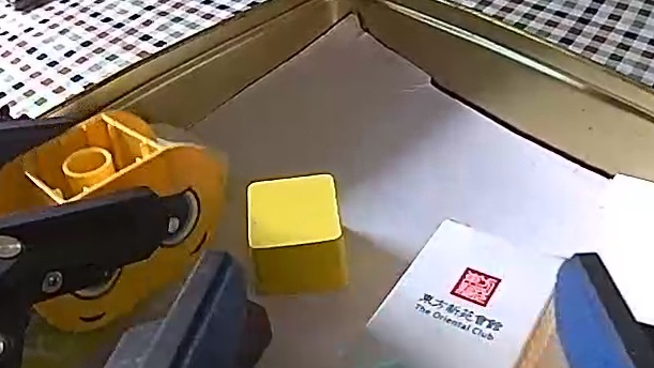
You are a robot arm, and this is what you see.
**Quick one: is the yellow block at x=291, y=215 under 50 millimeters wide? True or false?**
True

